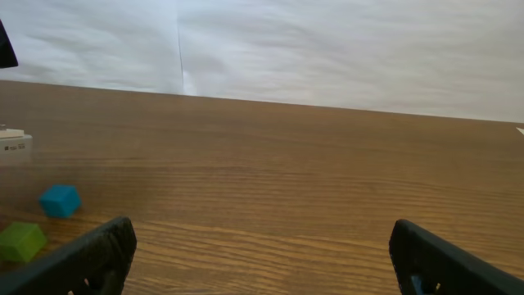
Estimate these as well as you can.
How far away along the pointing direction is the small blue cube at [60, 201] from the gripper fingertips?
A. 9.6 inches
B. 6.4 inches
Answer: B
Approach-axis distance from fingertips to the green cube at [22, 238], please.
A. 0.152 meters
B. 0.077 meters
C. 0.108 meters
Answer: C
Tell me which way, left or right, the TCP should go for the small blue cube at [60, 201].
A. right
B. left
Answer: B
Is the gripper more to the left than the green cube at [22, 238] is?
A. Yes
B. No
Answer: B
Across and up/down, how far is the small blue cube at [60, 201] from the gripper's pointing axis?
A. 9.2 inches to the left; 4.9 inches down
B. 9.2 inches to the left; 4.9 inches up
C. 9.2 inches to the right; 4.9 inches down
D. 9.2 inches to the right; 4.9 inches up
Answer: A
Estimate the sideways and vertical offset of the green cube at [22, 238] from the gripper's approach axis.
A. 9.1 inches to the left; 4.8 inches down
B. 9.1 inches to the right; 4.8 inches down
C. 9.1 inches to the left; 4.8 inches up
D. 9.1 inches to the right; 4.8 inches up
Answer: A
